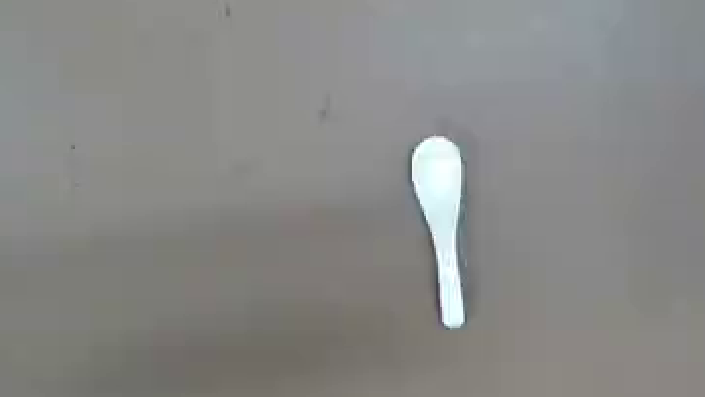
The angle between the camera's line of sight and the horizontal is 81 deg.
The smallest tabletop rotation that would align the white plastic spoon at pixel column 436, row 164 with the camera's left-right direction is 87 deg.
